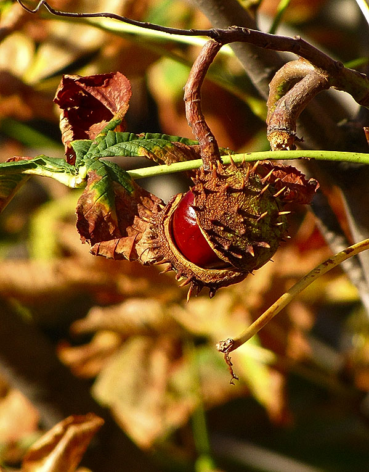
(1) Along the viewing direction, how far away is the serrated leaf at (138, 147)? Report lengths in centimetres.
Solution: From where the picture was taken, the serrated leaf at (138, 147) is about 39.6 cm away.
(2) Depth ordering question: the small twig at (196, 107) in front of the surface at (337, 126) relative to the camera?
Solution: Yes.
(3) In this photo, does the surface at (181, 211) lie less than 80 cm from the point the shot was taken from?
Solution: Yes.
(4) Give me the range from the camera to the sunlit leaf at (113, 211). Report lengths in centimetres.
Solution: The sunlit leaf at (113, 211) has a depth from the camera of 39.4 cm.
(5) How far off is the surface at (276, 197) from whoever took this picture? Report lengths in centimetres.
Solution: The estimated depth of the surface at (276, 197) from the camera is 38.0 cm.
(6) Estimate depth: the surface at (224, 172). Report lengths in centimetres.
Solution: The estimated depth of the surface at (224, 172) from the camera is 37.0 cm.
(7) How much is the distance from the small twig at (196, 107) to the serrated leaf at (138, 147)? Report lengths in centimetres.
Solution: A straight line from the small twig at (196, 107) to the serrated leaf at (138, 147) would be 4.3 cm long.
